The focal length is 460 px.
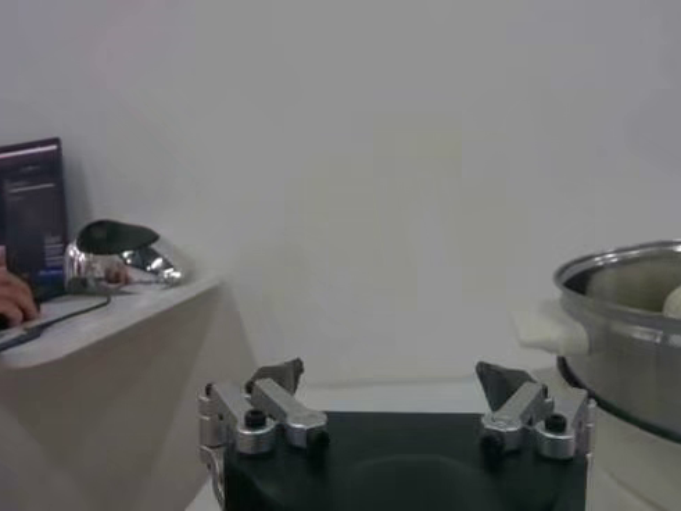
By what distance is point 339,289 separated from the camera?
2.425ft

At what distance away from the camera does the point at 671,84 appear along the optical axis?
1.913 feet

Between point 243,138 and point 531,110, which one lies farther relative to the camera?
point 243,138

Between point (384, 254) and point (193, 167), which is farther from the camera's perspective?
point (193, 167)

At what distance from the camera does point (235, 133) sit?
2.463 feet

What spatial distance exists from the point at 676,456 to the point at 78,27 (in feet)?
3.209

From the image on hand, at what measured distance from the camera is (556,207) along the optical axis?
64.1cm

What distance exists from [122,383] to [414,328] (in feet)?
1.816

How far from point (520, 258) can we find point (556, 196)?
0.341 ft

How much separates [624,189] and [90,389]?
0.976 meters

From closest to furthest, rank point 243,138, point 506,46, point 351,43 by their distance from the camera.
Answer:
point 506,46
point 351,43
point 243,138

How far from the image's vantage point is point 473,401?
0.622 meters

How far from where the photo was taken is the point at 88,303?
2.129ft

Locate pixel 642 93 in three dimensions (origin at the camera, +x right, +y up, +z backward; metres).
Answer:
(0.417, 0.223, -0.594)

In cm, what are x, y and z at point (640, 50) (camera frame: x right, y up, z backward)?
(40.9, 27.9, -58.8)

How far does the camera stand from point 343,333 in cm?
74.7

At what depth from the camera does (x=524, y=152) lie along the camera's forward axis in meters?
0.643

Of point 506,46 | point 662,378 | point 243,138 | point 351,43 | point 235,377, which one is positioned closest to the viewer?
point 662,378

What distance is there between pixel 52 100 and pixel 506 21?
0.767 m

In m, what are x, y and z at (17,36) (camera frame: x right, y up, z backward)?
(-0.559, 0.379, -0.832)

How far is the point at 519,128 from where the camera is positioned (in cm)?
64.1

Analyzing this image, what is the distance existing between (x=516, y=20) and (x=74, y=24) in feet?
2.366

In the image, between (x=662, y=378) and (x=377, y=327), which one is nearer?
(x=662, y=378)
